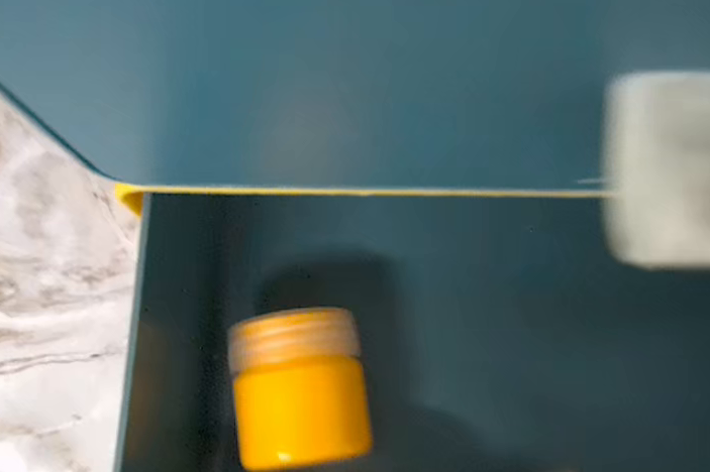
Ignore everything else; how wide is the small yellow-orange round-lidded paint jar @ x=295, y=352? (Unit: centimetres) 3 cm.
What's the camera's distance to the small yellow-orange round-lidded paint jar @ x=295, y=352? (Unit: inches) 6 in.
